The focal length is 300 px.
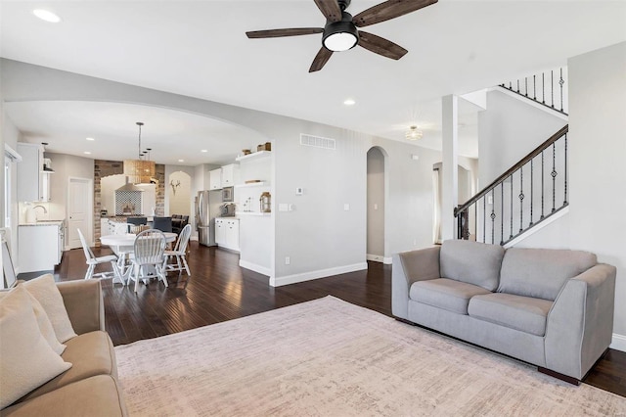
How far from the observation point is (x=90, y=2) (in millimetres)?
2094

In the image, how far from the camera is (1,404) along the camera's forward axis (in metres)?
1.15

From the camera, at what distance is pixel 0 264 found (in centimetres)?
257

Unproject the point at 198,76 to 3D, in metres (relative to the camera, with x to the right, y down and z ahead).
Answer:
(-1.25, -1.43, 3.31)

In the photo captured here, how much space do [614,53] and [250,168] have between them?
18.2ft

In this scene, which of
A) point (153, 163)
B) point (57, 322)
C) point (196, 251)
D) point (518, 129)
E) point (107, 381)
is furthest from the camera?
point (196, 251)

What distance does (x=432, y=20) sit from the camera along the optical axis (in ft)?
7.62

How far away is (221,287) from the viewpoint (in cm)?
467

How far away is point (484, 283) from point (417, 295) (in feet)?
2.21

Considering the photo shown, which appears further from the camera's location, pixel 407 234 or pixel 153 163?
pixel 407 234

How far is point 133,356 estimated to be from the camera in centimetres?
252

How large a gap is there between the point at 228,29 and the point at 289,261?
11.1 ft

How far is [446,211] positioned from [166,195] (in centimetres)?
954

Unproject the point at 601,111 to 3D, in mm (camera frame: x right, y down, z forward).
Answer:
(2645, -894, 2799)

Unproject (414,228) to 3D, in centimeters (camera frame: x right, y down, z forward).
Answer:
(232, 46, 698)

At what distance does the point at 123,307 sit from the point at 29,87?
101 inches

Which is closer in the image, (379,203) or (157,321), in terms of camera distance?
(157,321)

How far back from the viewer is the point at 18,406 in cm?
115

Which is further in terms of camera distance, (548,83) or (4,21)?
(548,83)

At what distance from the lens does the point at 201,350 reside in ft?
8.61

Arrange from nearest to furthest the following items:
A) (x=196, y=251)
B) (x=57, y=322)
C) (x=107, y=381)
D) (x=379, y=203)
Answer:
(x=107, y=381)
(x=57, y=322)
(x=379, y=203)
(x=196, y=251)

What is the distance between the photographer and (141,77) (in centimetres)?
330

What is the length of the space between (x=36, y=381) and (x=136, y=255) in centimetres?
343
